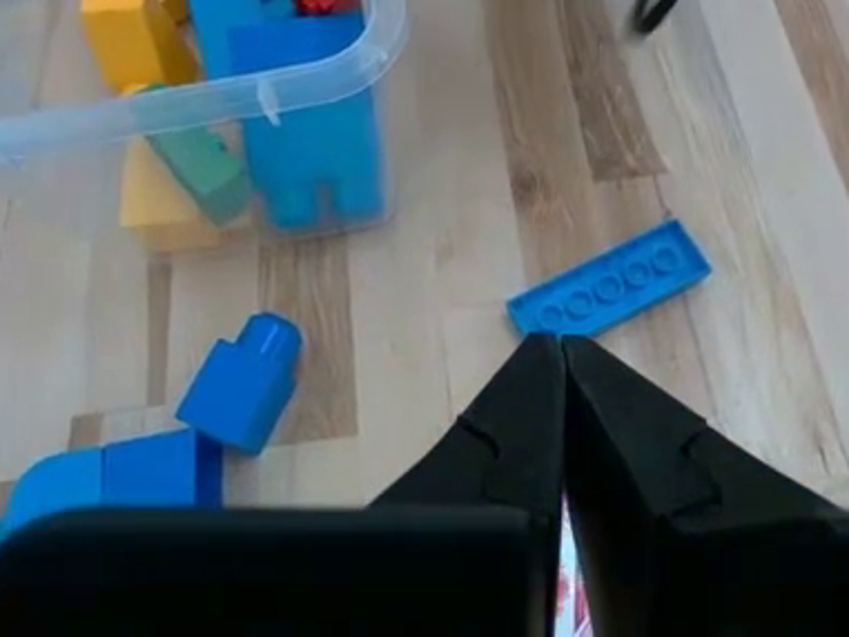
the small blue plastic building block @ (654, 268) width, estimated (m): 0.034
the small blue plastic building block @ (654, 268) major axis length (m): 0.098
